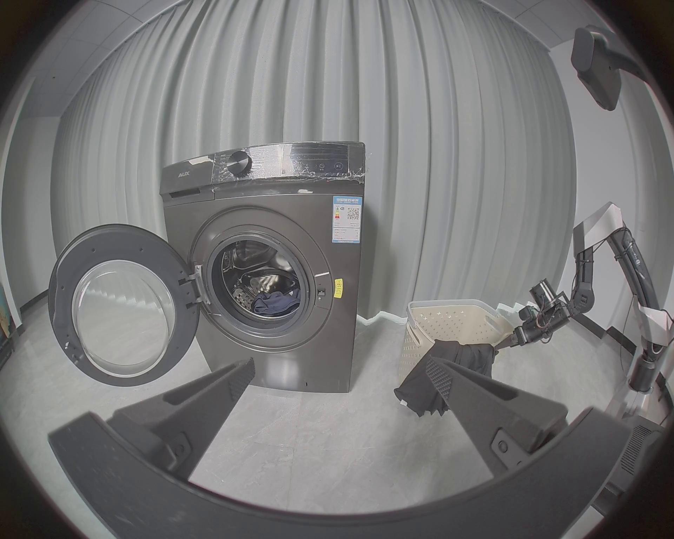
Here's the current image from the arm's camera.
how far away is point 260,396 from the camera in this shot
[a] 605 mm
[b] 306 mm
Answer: [a]
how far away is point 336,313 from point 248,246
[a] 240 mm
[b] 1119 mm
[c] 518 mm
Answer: [c]
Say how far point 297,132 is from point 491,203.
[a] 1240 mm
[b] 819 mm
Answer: [a]
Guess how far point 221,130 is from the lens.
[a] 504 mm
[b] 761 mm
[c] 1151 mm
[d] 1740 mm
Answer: [b]
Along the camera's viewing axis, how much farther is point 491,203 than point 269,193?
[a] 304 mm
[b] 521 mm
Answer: [b]
